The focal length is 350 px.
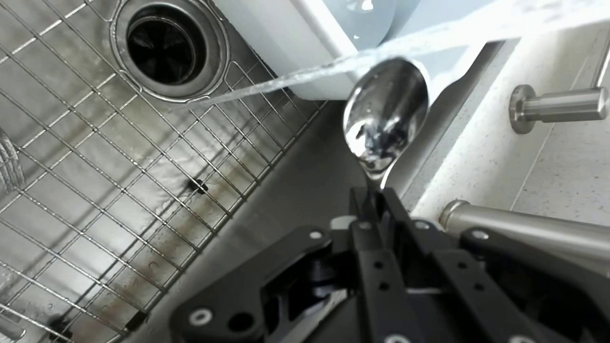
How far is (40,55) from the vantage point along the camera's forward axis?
0.317 m

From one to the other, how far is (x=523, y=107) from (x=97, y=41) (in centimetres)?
43.2

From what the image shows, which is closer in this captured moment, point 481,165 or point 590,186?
point 481,165

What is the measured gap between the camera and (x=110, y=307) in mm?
357

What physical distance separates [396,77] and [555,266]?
0.097m

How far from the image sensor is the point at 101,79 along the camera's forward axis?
1.135 feet

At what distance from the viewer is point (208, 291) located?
0.093 meters

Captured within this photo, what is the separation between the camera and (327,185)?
388 mm

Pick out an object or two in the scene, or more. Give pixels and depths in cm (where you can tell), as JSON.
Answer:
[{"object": "round drain", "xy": [164, 48], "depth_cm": 40.2}, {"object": "water stream", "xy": [286, 81]}, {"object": "sink", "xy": [296, 190], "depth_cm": 41.5}, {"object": "wire grid", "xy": [163, 154]}, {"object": "silver spoon", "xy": [389, 112], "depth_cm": 16.3}, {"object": "pale tub", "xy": [281, 38], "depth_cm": 33.0}]

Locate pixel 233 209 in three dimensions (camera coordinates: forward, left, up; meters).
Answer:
(0.426, 0.091, -0.045)

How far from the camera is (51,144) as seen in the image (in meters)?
0.326

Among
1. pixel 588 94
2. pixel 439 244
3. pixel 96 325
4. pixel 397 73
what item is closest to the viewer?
pixel 439 244

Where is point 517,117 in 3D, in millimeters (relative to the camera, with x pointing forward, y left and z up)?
(360, -216, 57)

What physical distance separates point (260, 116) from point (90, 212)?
0.706ft

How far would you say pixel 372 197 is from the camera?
15.9cm

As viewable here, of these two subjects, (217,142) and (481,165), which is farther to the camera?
(217,142)

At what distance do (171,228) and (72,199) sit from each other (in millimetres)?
97

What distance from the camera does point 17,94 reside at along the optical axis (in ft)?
1.014
